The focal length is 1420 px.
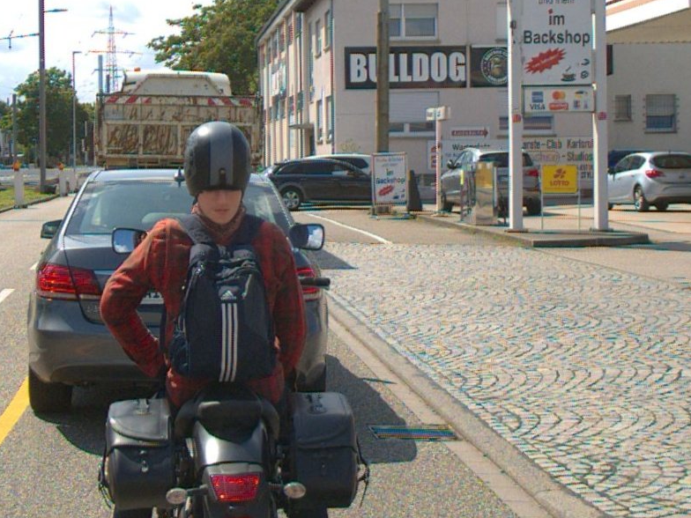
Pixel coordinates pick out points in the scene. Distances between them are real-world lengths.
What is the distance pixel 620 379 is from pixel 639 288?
641cm

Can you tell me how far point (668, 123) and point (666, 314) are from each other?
1948 inches

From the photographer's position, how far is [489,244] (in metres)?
23.8

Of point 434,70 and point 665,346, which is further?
point 434,70

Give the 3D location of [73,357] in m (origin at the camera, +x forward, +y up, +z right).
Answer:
(7.76, -0.52, -1.49)

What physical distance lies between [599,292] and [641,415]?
7359mm

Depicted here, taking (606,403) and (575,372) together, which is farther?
(575,372)

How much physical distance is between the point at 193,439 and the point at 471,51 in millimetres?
46471

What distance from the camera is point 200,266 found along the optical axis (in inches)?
184

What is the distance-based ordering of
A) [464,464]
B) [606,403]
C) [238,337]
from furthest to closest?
[606,403] → [464,464] → [238,337]

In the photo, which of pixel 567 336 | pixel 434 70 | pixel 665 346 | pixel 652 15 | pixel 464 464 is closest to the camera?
pixel 464 464

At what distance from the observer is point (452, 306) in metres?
14.9

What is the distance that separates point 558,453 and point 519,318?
20.0 feet

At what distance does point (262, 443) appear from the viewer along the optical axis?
178 inches

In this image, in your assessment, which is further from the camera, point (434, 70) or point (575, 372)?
point (434, 70)

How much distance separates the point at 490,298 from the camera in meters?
15.3

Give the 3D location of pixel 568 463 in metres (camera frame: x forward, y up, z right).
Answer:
(7.45, -0.99, 1.12)

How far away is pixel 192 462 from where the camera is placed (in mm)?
4638

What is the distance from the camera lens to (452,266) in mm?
19783

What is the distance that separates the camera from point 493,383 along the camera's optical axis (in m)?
9.94

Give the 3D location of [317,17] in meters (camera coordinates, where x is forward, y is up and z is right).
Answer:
(54.62, 8.90, -1.04)

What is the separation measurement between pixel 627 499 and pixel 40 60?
6461 cm

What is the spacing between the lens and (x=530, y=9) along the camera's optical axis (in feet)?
85.1
